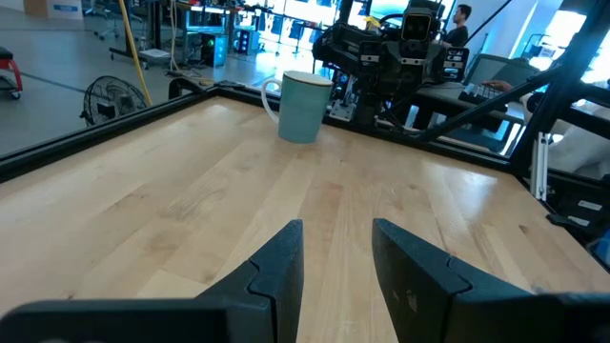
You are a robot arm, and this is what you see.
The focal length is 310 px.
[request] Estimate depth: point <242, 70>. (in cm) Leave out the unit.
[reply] 447.7
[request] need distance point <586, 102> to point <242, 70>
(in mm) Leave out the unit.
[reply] 4357
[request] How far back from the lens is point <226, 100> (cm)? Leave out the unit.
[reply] 74.3
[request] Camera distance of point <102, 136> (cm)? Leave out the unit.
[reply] 44.6
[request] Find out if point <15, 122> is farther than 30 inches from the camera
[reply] yes
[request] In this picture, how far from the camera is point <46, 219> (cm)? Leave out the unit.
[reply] 29.0
